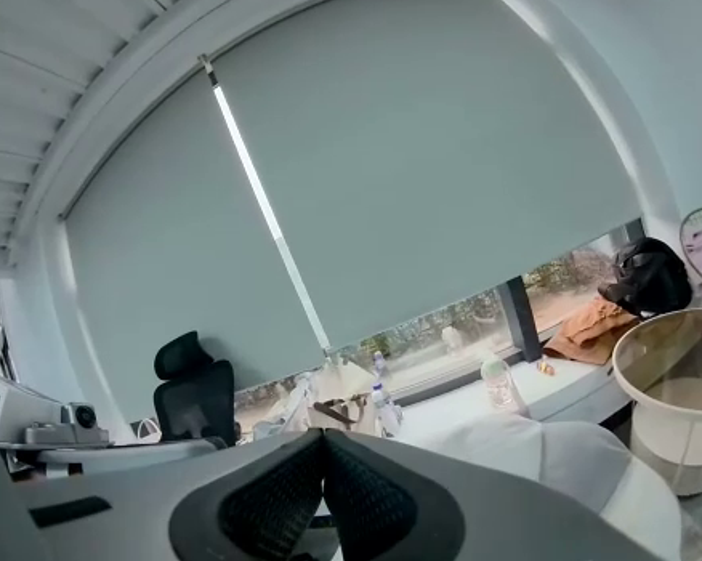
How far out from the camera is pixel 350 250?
38.88 inches

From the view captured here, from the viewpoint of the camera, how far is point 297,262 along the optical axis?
1.011 meters

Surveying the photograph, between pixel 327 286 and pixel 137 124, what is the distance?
1.709 meters

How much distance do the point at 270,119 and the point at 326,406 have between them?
131.6 centimetres

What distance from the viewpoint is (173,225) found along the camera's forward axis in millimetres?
1078

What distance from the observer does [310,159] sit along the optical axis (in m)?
1.004

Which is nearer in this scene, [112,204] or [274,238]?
[274,238]

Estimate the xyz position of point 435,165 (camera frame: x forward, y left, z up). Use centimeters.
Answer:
(95.1, -35.0, 47.4)

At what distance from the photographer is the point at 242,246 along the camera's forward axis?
1032 mm

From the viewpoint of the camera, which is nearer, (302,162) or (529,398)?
(529,398)

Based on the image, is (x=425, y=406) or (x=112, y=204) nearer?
(x=425, y=406)

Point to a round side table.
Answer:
[697, 366]

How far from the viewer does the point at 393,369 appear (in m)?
1.352

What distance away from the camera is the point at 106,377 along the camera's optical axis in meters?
1.167

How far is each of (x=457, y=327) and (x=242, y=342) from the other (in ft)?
3.792

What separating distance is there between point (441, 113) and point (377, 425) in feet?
4.464

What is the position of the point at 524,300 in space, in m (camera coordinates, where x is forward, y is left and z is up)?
(0.944, -0.756, -0.069)

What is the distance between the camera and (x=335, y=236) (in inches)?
39.10
